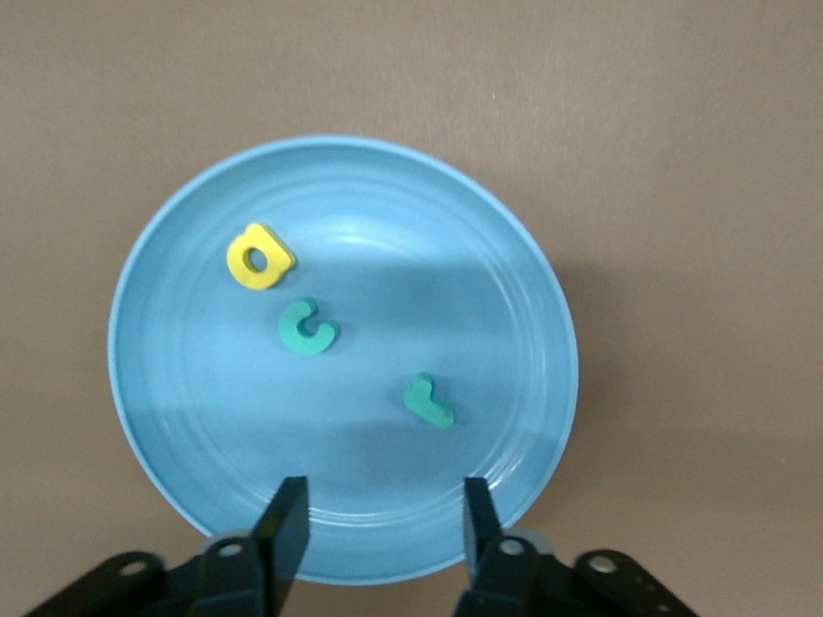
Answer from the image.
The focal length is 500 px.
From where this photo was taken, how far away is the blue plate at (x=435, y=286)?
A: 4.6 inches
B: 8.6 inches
B

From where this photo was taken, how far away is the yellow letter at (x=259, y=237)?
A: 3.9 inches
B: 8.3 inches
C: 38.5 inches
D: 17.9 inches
B

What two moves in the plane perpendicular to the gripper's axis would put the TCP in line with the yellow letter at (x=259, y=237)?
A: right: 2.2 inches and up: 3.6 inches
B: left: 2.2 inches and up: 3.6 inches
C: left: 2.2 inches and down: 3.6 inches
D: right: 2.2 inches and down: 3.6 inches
B

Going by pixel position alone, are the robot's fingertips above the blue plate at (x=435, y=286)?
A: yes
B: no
B

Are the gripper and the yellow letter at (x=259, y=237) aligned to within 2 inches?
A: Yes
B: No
B

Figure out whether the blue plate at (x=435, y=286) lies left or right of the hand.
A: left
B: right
B

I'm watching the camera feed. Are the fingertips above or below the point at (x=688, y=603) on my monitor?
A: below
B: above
B

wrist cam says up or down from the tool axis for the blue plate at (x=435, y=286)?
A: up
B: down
A

